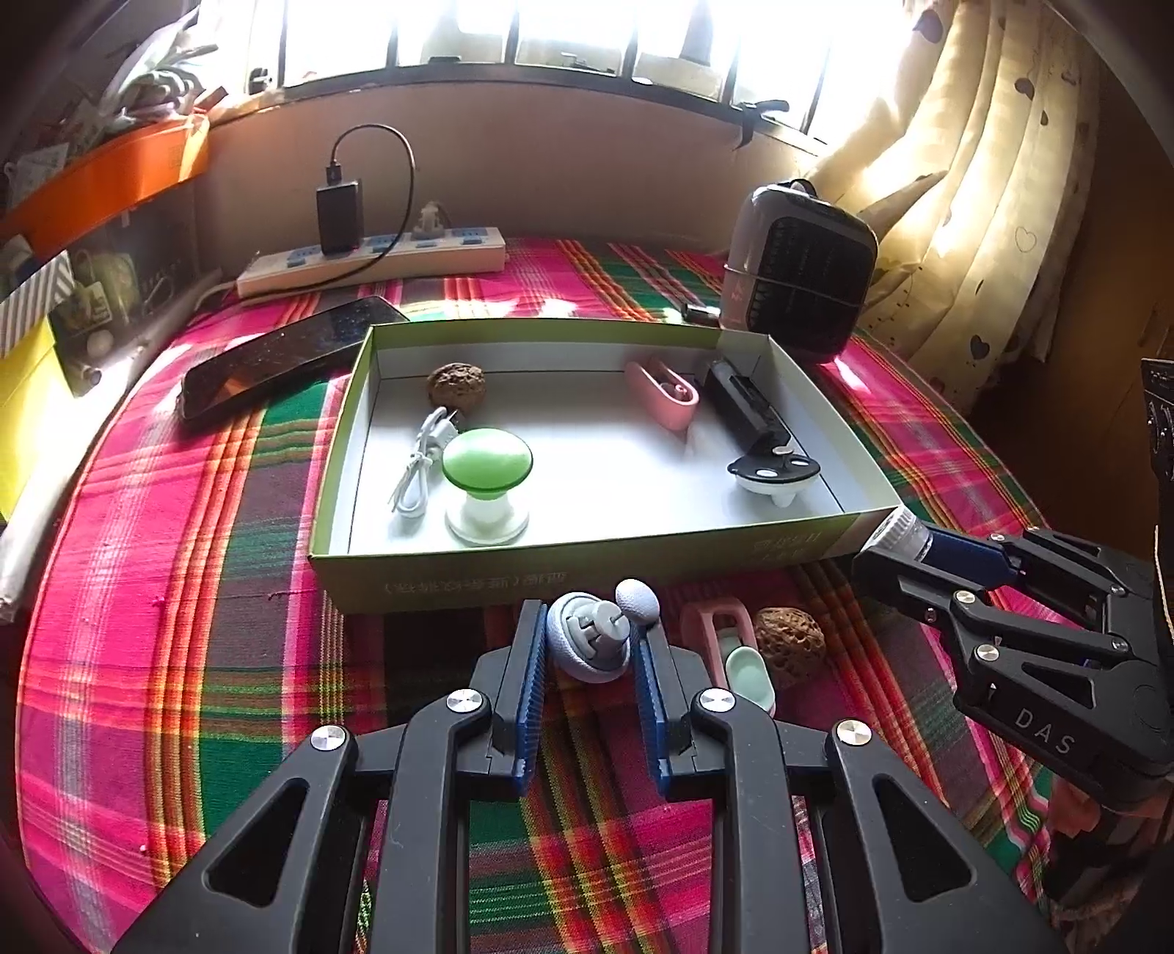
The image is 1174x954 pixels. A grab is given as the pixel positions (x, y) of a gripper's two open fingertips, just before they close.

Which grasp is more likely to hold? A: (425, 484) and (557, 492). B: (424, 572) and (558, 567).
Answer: A

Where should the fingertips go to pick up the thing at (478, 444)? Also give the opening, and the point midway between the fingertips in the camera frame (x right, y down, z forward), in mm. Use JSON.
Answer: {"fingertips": [[420, 505], [557, 501]], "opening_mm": 55, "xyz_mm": [-38, 2, 176]}

